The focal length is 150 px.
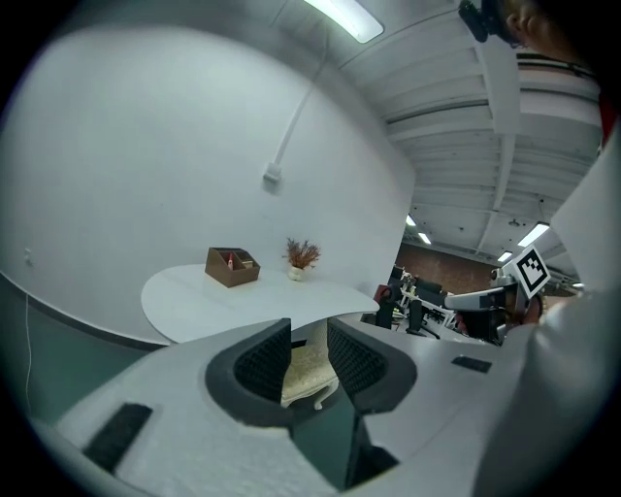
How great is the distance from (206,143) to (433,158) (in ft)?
8.680

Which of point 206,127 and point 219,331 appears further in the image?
point 206,127

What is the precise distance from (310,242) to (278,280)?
1.314ft

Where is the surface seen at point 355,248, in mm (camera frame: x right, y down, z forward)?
(447, 7, 1403)

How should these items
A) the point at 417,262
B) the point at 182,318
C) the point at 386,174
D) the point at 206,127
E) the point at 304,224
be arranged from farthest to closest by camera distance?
the point at 417,262, the point at 386,174, the point at 304,224, the point at 206,127, the point at 182,318

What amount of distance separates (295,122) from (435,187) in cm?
270.6

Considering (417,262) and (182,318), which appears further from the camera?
(417,262)

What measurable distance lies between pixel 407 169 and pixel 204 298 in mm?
2543

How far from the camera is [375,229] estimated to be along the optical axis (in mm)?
1533

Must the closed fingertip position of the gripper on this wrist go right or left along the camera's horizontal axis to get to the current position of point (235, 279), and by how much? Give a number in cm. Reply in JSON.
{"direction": "left", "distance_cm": 31.6}

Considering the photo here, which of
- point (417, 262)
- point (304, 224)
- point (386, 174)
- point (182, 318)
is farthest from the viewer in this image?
point (417, 262)

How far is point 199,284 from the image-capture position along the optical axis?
46.9 cm

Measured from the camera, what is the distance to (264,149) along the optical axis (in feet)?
2.542

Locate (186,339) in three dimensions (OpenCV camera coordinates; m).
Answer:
(-0.272, 0.203, 0.234)

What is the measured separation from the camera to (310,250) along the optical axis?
0.946m

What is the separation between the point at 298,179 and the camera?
937 mm

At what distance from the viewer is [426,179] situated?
2070 millimetres

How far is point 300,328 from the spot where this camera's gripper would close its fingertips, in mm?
401

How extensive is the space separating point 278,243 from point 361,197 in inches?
35.01

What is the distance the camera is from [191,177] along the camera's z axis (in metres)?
0.608

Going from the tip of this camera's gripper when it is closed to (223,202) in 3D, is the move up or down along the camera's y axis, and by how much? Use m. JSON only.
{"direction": "up", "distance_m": 0.305}

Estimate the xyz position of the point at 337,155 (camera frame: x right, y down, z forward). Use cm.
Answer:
(21.8, -74.0, 106.0)

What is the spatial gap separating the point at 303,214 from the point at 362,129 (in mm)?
1065

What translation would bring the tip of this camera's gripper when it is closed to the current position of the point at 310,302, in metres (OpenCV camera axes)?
(-0.009, 0.204, 0.547)

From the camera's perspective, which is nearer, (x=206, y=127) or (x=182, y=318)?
(x=182, y=318)

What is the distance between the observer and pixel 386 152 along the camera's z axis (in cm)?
140.5

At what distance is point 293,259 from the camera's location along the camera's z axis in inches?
35.40
